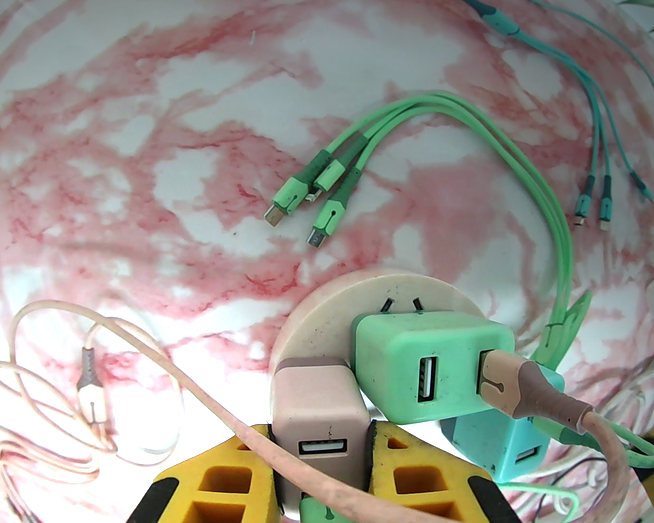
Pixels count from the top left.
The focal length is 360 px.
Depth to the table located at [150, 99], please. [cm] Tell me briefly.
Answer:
Somewhere near 14.0 cm.
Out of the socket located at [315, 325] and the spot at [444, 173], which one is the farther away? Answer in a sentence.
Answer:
My answer is the spot at [444, 173].
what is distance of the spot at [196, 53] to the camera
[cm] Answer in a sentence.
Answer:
I'd say 14.2 cm.
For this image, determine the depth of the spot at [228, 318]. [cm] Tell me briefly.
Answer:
Looks like 15.1 cm.
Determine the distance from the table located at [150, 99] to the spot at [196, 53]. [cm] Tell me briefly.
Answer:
Looks like 3.2 cm.
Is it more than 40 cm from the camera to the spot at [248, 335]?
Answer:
no
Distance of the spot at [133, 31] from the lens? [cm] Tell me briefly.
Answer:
Around 13.6 cm.
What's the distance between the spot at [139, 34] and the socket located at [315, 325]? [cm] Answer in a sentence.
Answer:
I'd say 17.1 cm.
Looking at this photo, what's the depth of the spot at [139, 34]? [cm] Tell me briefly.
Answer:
Close to 13.6 cm.
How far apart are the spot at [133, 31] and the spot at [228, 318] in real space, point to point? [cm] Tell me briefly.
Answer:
16.0 cm or so.
